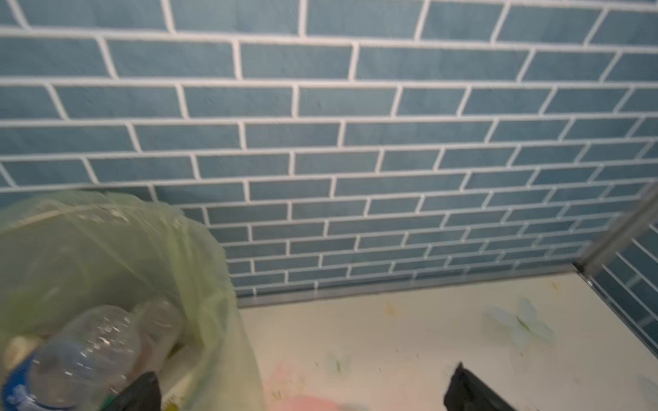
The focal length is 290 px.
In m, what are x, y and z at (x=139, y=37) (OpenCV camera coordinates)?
(-0.182, -0.149, 0.268)

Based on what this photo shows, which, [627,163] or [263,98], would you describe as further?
[627,163]

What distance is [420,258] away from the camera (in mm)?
619

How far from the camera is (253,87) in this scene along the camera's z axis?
324mm

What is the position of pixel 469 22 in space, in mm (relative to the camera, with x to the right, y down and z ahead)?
(148, -183, 337)

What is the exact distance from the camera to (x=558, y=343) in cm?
58.1

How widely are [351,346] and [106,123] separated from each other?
0.474m

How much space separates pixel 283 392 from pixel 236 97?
405 millimetres

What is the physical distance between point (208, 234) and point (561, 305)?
0.715 meters

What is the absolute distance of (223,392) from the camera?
0.177 metres

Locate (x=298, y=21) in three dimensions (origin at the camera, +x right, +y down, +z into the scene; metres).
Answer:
(-0.032, -0.170, 0.294)

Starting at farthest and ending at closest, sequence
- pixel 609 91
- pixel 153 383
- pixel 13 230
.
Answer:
pixel 609 91 → pixel 13 230 → pixel 153 383

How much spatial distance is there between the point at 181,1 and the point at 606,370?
0.816m

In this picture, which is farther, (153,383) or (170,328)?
(170,328)

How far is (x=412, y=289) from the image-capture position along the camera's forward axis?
2.024ft

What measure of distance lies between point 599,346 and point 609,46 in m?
0.494

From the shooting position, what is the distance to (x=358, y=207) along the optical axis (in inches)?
18.91

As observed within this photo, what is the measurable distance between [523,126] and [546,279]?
402 millimetres

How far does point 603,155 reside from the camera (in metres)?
0.531

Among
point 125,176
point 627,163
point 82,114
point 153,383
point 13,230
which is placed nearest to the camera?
point 153,383

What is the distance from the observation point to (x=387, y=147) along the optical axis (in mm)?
418

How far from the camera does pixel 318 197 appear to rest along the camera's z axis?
0.450 meters

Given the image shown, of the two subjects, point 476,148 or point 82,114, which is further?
point 476,148
